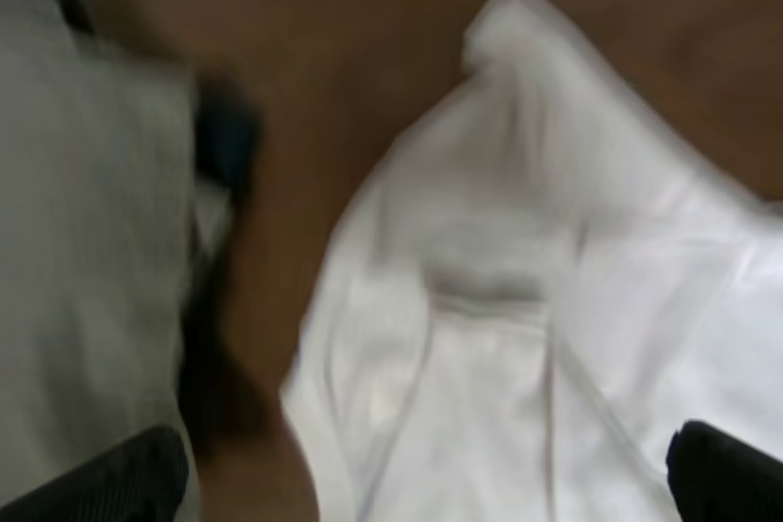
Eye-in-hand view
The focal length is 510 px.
does the tool need to go right to center on the white cloth @ [573, 301] Answer: yes
Determine if the end effector, advanced 0.29m along its pointing direction, would still be short of the white cloth @ [573, 301]. Answer: no
